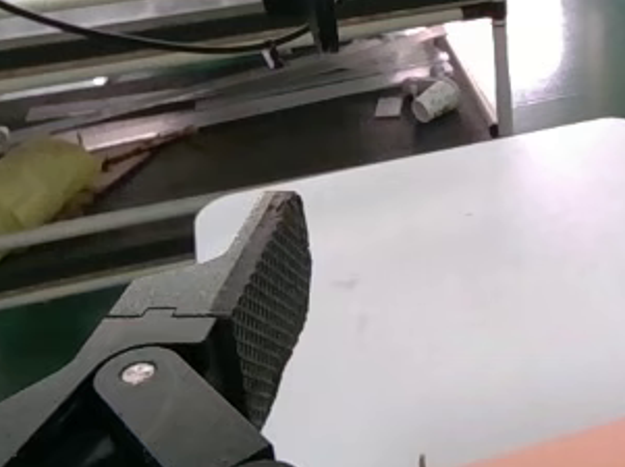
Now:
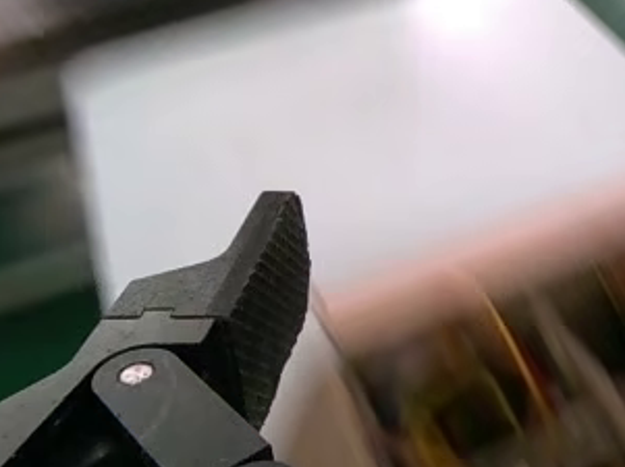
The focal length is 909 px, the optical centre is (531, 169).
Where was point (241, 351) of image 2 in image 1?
on the gripper
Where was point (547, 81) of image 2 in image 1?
out of view
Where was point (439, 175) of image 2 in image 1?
[538, 334]
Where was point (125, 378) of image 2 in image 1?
on the gripper
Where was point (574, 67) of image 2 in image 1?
out of view
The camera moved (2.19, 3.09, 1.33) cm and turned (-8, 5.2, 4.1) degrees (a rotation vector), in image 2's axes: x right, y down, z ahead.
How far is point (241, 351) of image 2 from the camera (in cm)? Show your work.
In image 1: it moves with the camera, so can't triangulate
Estimated depth ≈ 11.6 cm
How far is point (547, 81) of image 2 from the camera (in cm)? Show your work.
In image 1: out of view, so can't triangulate
Estimated depth ≈ 95.1 cm
